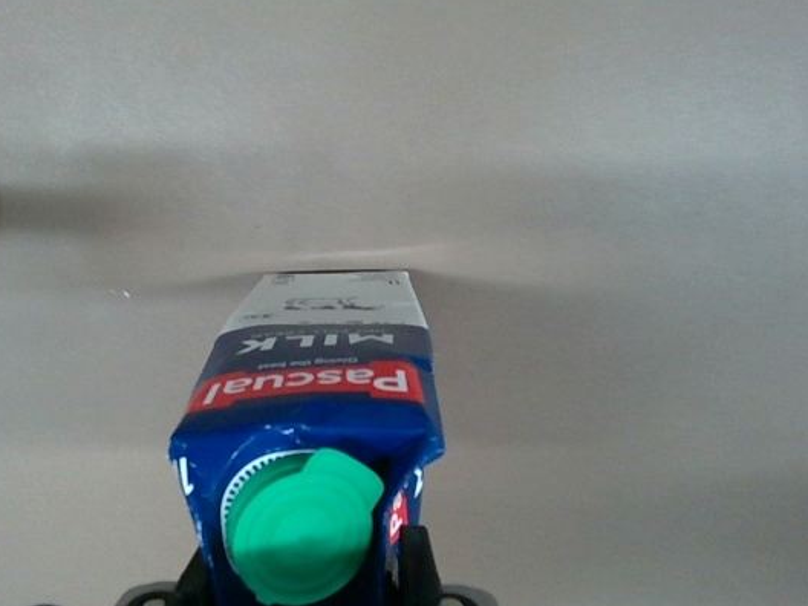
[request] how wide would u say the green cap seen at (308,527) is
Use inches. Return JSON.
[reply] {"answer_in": 1.3}
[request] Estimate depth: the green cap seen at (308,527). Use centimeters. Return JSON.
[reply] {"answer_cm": 12.2}
